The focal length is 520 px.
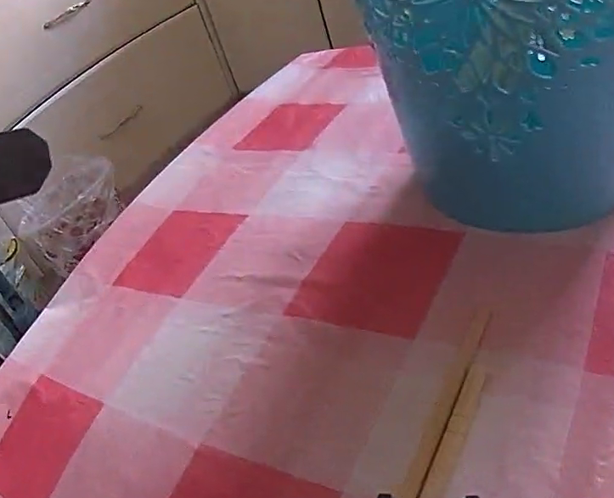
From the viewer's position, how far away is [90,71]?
116.8cm

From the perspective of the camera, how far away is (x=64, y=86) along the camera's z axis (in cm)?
111.9

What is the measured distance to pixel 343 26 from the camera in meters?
1.255

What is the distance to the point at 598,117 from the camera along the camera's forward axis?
15.3cm

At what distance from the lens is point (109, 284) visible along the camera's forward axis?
0.255 m

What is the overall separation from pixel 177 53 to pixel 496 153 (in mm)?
1388

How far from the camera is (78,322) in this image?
0.790ft

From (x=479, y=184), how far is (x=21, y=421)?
8.49 inches

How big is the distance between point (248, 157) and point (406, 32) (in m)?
0.161

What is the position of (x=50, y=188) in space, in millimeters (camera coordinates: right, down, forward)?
(-551, -158, 1024)

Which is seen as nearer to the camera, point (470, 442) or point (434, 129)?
point (470, 442)

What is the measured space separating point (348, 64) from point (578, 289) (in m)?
0.276

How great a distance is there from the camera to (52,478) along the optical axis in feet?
0.563

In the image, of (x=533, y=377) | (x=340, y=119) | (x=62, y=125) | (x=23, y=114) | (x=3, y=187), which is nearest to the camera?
(x=3, y=187)

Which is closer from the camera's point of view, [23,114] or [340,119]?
[340,119]

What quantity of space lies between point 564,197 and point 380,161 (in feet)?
0.341

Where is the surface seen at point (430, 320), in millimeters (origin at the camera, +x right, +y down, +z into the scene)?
(41, 24, 170)

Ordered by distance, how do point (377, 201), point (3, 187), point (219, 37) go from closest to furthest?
point (3, 187)
point (377, 201)
point (219, 37)

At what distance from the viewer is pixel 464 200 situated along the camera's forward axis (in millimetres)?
197

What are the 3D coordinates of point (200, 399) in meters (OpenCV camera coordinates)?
(-0.039, 0.050, 0.177)

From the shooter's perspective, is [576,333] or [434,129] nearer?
[576,333]

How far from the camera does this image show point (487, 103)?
15.9 cm

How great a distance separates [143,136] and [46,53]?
375 mm
